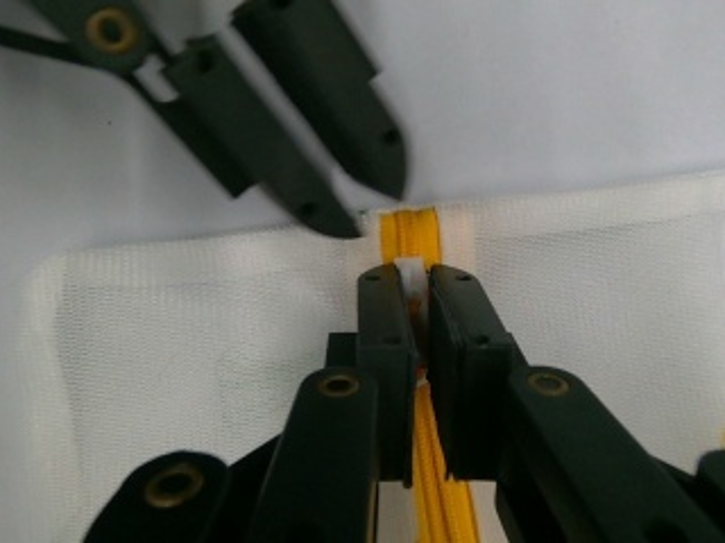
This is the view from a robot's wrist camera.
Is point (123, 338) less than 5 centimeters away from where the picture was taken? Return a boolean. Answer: False
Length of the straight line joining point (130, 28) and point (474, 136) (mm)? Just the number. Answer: 82
